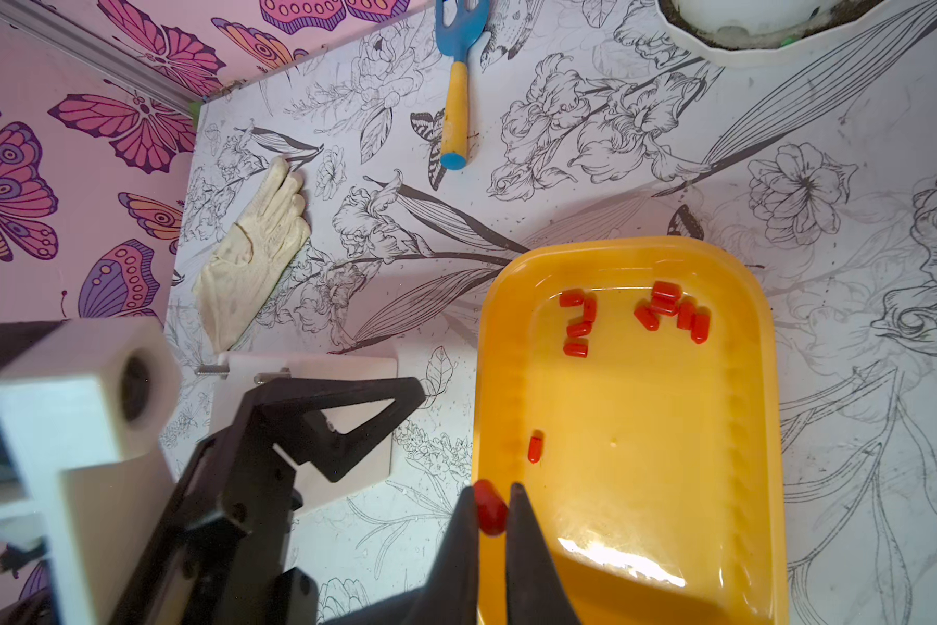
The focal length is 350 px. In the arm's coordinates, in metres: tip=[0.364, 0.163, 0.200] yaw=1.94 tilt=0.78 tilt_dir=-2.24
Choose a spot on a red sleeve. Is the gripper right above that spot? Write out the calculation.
Red sleeve: pixel (490, 509)
Going straight down, the gripper lands at: (607, 426)
Gap right in the image ≈ 0.004 m
Gap up in the image ≈ 0.003 m
Image right, in the arm's axes = (cos(yaw), sin(yaw)) = (cos(1.94), sin(1.94)) = (-0.361, 0.933)
Image up, in the arm's axes = (-sin(yaw), cos(yaw)) = (-0.933, -0.361)
Move = gap right * image right + gap up * image up = 0.004 * (-0.361, 0.933) + 0.003 * (-0.933, -0.361) = (-0.004, 0.003) m
Target = tip + move = (0.364, 0.163) + (-0.004, 0.003) = (0.360, 0.166) m
Distance to move = sqrt((-0.004)^2 + 0.003^2) = 0.005 m
Lined up (within 0.02 m)? 0.005 < 0.02, so yes
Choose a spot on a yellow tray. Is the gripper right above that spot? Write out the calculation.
Yellow tray: pixel (760, 378)
Going straight down, the gripper lands at: (607, 426)
Gap right in the image ≈ 0.084 m
Gap up in the image ≈ 0.033 m
Image right, in the arm's axes = (cos(yaw), sin(yaw)) = (cos(1.94), sin(1.94)) = (-0.361, 0.933)
Image up, in the arm's axes = (-sin(yaw), cos(yaw)) = (-0.933, -0.361)
Move = gap right * image right + gap up * image up = 0.084 * (-0.361, 0.933) + 0.033 * (-0.933, -0.361) = (-0.061, 0.066) m
Target = tip + move = (0.364, 0.163) + (-0.061, 0.066) = (0.303, 0.229) m
Distance to move = sqrt((-0.061)^2 + 0.066^2) = 0.090 m
Lined up (within 0.02 m)? 0.090 >= 0.02, so no
